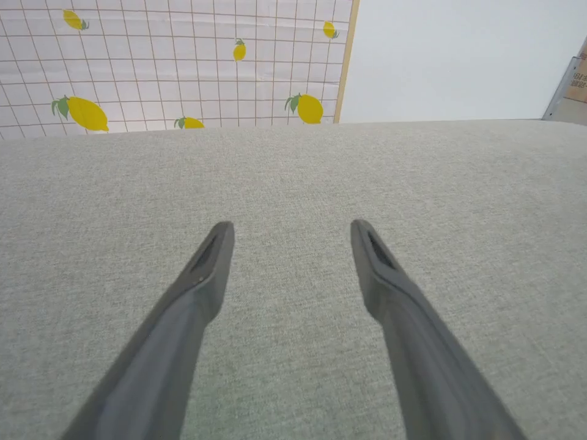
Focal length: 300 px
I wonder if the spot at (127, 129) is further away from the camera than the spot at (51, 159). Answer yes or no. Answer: yes
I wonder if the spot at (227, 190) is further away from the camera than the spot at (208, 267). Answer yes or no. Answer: yes
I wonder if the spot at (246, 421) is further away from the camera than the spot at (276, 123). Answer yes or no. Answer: no
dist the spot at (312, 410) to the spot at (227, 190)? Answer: 15.1 centimetres
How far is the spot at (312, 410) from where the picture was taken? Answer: 11.8 centimetres
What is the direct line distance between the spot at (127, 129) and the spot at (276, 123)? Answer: 40.6 centimetres
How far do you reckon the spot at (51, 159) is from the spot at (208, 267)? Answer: 26.1 centimetres
